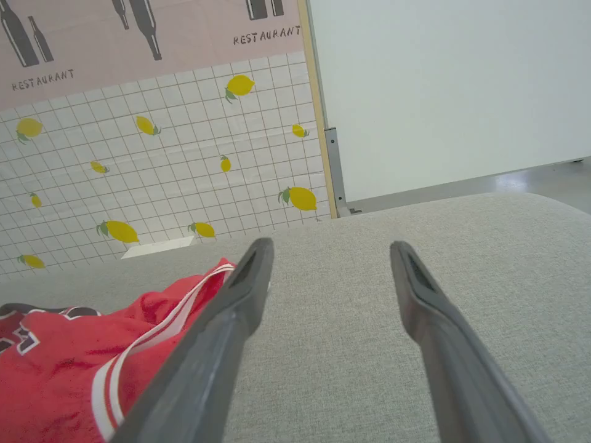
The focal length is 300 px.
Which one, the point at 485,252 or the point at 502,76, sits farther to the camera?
the point at 502,76

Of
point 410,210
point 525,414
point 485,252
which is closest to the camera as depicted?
point 525,414

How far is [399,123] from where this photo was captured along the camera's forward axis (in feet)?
3.437

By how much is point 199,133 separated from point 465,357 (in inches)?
36.12

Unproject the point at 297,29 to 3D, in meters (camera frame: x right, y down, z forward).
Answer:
(0.004, -0.490, 0.767)

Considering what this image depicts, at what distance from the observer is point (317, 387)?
0.222 m

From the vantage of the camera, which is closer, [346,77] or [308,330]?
[308,330]

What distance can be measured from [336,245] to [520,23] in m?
1.085

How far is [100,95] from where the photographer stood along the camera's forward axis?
83.3 cm

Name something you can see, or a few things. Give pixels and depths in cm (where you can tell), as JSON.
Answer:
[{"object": "garment", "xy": [50, 362]}, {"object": "white rolling board", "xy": [470, 85], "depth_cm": 99.0}]

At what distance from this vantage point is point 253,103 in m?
0.845

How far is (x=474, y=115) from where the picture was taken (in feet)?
3.397

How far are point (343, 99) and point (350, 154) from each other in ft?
0.635

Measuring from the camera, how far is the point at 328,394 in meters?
0.216

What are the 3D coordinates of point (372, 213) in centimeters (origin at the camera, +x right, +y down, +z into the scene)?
(12.3, -1.3, 47.6)

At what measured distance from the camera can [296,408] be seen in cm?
21.0

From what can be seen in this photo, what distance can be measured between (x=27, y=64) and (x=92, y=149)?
0.249m

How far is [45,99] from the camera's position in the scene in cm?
83.4
